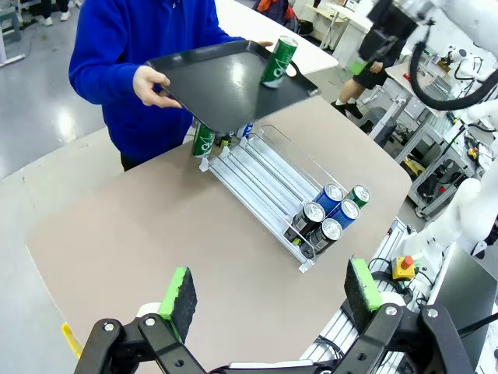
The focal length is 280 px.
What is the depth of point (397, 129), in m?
2.780
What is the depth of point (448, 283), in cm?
86.5
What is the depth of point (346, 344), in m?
0.711
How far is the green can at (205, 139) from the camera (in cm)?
70.7
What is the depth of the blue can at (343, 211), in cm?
63.3
